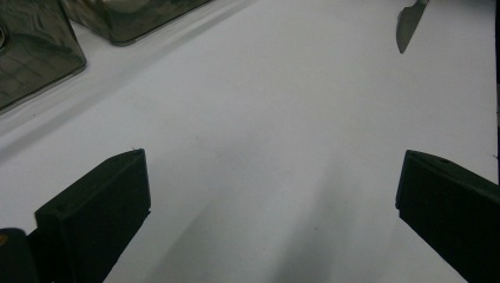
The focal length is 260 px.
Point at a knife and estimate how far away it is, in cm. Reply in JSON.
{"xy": [410, 14], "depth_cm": 28.8}
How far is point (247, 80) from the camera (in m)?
0.188
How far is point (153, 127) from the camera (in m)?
0.153
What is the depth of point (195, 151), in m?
0.146
